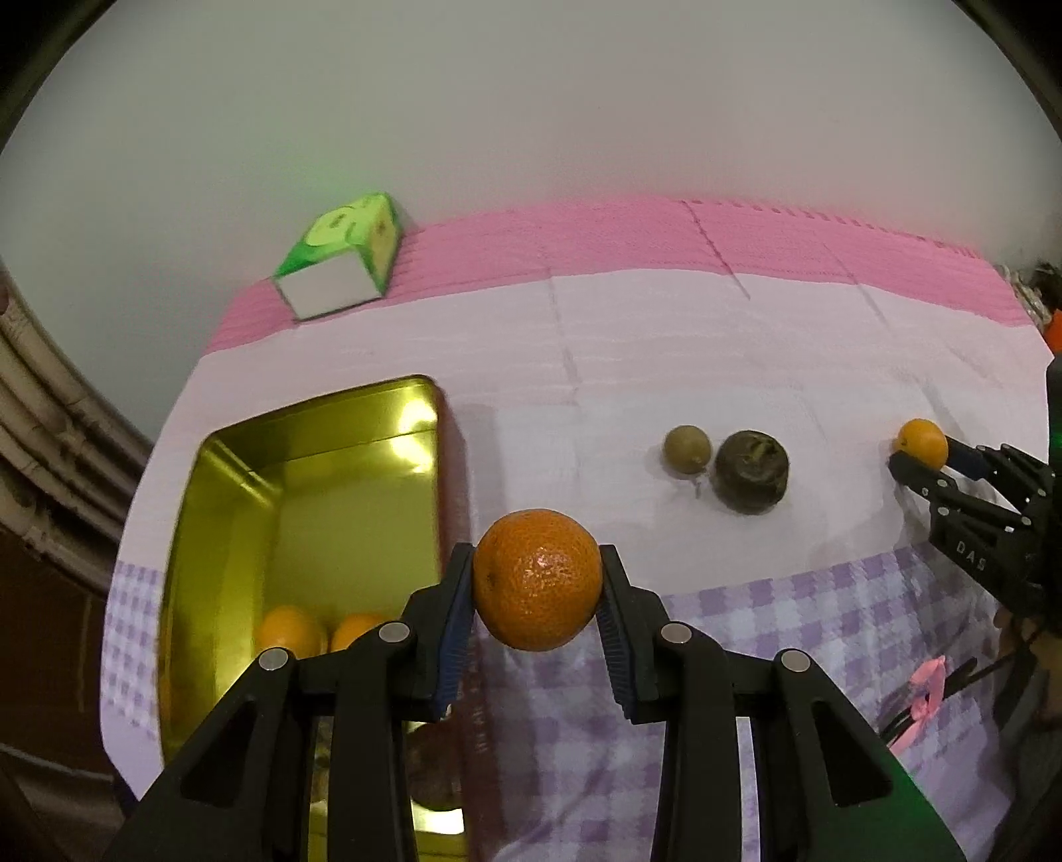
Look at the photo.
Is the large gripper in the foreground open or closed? The foreground gripper is closed around a round orange fruit.
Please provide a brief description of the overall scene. The scene shows a surface draped with a pink, white and purple checked cloth in front of a pale wall. A gold-coloured container stands on the left, a green and white box lies towards the back, and two dark round objects rest near the centre right. Black grippers are visible in the foreground and at the right edge, together with several orange fruits.
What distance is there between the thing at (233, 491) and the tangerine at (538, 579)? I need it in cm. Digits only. 24.4
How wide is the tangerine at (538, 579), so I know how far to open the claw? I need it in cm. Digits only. 3.4
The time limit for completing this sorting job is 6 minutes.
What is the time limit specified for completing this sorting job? The specified time limit is 6 minutes.
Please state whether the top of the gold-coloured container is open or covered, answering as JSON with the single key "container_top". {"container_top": "open"}
